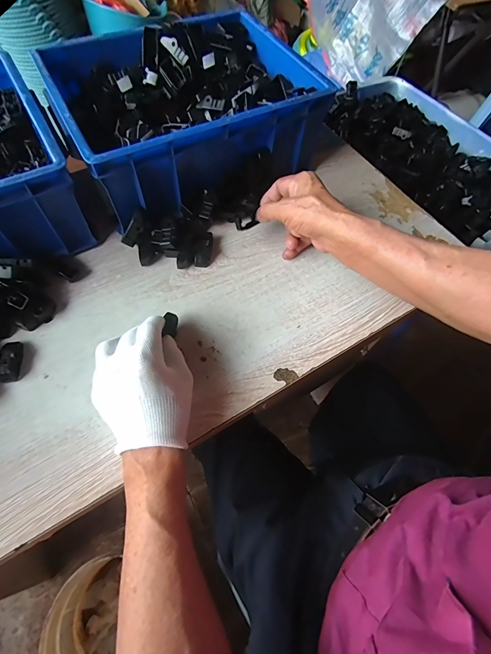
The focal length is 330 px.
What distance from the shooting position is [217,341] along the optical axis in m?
0.402

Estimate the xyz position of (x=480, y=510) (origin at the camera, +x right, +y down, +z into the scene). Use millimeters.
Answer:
(195, 152, 275)

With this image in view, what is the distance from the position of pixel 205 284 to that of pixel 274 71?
364 mm

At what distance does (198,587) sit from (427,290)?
13.46 inches

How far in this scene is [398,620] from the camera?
0.229 metres

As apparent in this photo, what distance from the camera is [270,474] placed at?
541 millimetres

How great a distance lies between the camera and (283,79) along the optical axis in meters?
0.491

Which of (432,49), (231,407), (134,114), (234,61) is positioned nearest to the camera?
(231,407)

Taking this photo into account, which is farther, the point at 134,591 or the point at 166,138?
the point at 166,138

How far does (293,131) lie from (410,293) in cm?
28.1

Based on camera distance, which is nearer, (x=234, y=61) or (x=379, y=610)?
(x=379, y=610)

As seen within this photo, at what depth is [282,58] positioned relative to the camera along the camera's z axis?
0.490 metres

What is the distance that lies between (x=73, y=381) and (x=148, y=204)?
241 millimetres

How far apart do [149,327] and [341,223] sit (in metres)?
0.233

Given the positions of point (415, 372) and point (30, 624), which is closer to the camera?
point (30, 624)

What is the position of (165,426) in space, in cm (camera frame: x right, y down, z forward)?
(-7.3, 9.1, 30.0)

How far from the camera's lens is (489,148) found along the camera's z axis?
0.703m

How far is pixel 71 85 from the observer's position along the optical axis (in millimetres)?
478

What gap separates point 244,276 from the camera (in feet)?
1.466

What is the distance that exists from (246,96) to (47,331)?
409 mm

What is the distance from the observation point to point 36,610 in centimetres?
84.7

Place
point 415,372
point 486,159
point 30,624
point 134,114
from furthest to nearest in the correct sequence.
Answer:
point 415,372, point 30,624, point 486,159, point 134,114

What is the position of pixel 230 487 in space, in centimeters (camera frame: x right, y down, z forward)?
(-2.2, 24.0, 49.4)
